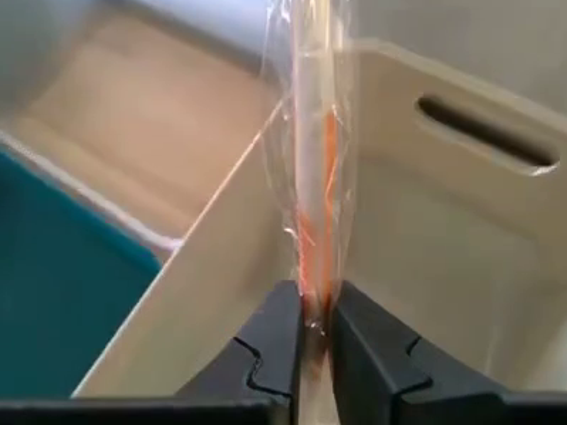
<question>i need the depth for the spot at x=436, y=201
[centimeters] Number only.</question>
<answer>22.9</answer>
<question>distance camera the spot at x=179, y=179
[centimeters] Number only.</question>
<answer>25.2</answer>
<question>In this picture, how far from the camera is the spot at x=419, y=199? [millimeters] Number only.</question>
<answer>231</answer>
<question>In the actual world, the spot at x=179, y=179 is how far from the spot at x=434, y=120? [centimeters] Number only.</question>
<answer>13.5</answer>
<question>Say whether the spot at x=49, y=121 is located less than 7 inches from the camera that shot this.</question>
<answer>no</answer>
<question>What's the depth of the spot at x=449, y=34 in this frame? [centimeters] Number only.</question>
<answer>27.6</answer>
